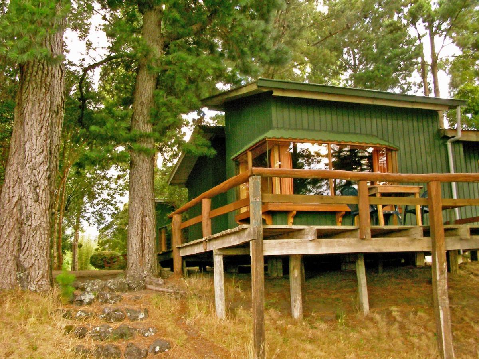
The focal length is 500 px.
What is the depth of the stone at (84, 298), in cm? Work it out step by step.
Opposite edges: (74, 299), (95, 298)
Actual span ≈ 33.7 cm
Span in the image = √((95 − 74)² + (299 − 298)²) = 21 px
Distance = focal length × actual span ÷ span in the image = 500 × 33.7 ÷ 21 = 802.4 cm
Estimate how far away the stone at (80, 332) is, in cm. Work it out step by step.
Opposite edges: (73, 331), (88, 331)
Actual span ≈ 20.1 cm
Span in the image = 88 − 73 = 15 px
Distance = focal length × actual span ÷ span in the image = 500 × 20.1 ÷ 15 = 670.0 cm
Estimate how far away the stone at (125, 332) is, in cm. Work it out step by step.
Opposite edges: (112, 331), (136, 332)
Actual span ≈ 33.9 cm
Span in the image = √((136 − 112)² + (332 − 331)²) = 24 px
Distance = focal length × actual span ÷ span in the image = 500 × 33.9 ÷ 24 = 706.2 cm
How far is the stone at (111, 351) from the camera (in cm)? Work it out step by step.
Opposite edges: (102, 351), (121, 351)
Actual span ≈ 23.7 cm
Span in the image = 121 − 102 = 19 px
Distance = focal length × actual span ÷ span in the image = 500 × 23.7 ÷ 19 = 623.7 cm
